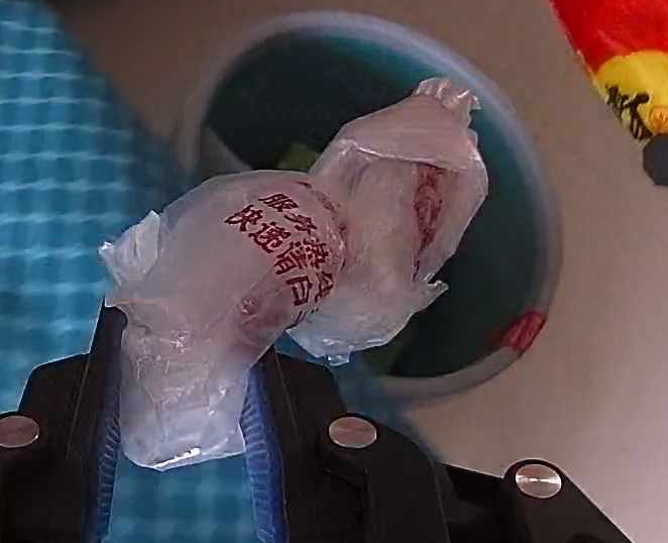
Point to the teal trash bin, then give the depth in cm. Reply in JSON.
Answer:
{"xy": [528, 274], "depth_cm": 35.7}

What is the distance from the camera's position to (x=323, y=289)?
0.396ft

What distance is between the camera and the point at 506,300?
14.32 inches

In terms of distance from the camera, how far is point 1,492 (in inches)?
2.43

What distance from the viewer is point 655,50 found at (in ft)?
0.634

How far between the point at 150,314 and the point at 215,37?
836 millimetres

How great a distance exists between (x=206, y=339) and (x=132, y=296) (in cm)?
1.7

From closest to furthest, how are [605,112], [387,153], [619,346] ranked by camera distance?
[387,153] → [619,346] → [605,112]

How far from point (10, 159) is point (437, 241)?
137mm

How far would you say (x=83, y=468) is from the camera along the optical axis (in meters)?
0.071

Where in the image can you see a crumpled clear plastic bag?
(296,253)

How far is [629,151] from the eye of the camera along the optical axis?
113.2 centimetres

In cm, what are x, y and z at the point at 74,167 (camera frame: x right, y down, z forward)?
(-8.3, -3.3, 18.5)

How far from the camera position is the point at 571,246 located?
3.167ft

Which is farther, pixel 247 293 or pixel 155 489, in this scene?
pixel 155 489

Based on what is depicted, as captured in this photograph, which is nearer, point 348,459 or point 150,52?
point 348,459

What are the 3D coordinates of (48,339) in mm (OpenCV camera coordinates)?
(-80, 22, 165)

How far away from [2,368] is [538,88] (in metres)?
1.115

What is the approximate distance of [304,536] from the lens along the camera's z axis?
70 millimetres
